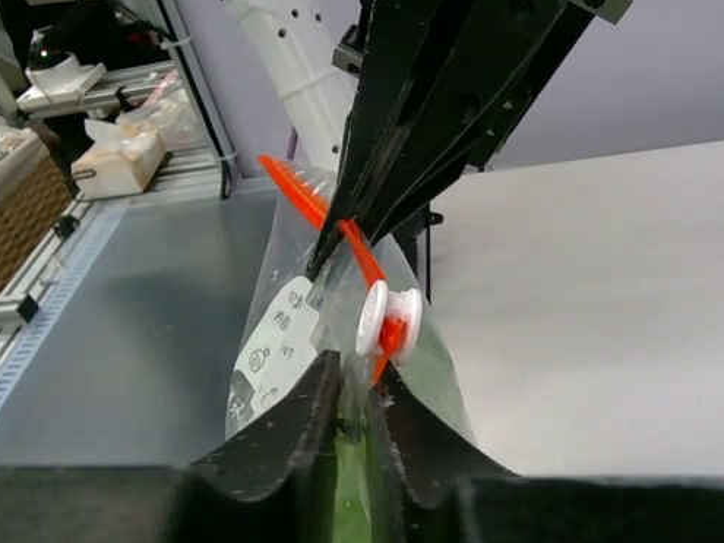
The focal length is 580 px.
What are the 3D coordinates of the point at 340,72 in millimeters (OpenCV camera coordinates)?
(-18, -165, 477)

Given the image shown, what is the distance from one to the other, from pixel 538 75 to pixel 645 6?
61.4 centimetres

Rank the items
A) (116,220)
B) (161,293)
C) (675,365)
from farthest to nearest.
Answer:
(116,220)
(161,293)
(675,365)

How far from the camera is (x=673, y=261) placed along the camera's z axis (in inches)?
22.62

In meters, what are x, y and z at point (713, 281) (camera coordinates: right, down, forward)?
(0.337, 0.010, 0.543)

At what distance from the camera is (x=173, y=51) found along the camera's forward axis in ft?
2.48

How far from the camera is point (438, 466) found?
77mm

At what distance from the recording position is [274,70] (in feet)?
1.56

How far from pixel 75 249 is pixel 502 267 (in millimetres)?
620

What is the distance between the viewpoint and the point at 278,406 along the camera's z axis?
10.3 centimetres

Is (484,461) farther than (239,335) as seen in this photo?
No

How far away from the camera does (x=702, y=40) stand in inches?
27.61

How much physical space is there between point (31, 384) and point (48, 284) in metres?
0.20

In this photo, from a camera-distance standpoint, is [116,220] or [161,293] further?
[116,220]

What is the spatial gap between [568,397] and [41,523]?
50.1 centimetres

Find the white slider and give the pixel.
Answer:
[389,322]

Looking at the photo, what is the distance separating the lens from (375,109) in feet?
0.60

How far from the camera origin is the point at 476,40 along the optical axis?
165mm
